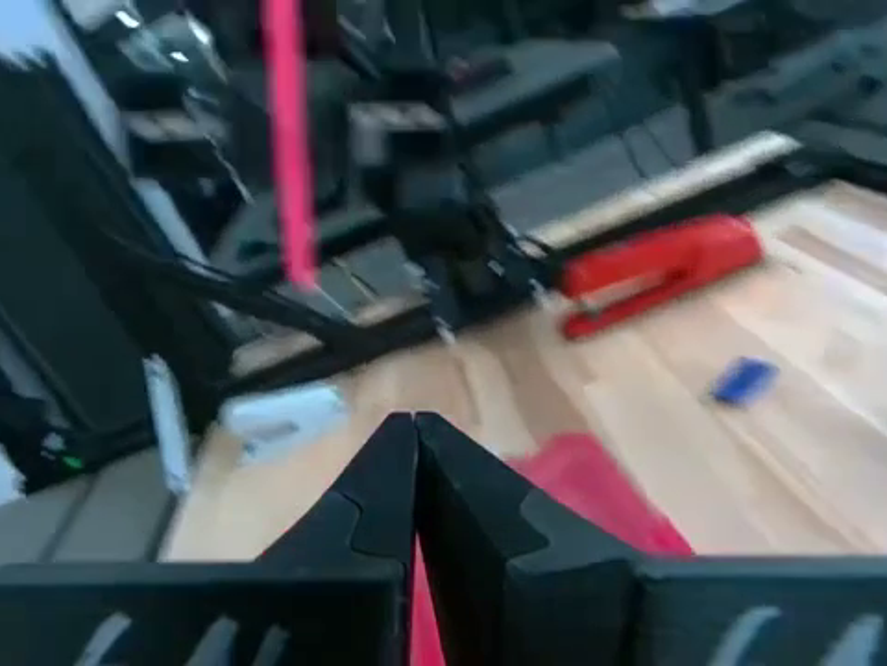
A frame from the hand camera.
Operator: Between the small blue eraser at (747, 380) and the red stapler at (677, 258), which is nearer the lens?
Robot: the small blue eraser
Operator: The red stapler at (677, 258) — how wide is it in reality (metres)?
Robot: 0.060 metres
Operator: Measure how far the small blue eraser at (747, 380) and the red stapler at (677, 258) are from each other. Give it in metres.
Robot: 0.143 metres
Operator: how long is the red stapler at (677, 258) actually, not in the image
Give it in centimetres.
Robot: 16.2 centimetres
